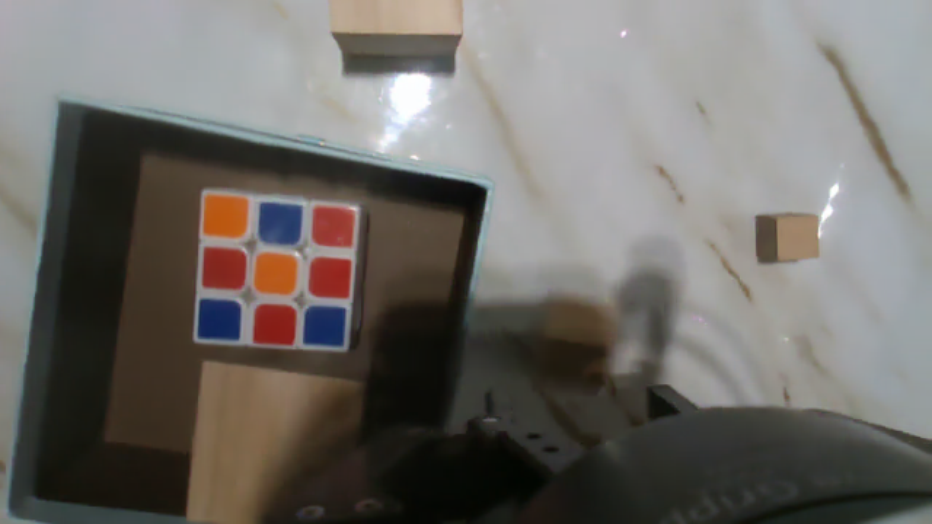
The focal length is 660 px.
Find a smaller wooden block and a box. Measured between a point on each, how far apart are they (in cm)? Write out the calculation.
Smaller wooden block: at (788, 230), depth ≈ 30.1 cm
Box: at (114, 357), depth ≈ 29.1 cm
Offset in the image plane ≈ 30.7 cm
Depth offset = 30.1 − 29.1 = 1.0 cm
Total distance = √(offset in the image plane² + depth offset²) = √(30.7² + 1.0²) = 30.7 cm
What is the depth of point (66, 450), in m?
0.259
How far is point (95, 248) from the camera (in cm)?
25.4
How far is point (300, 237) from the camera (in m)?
0.238
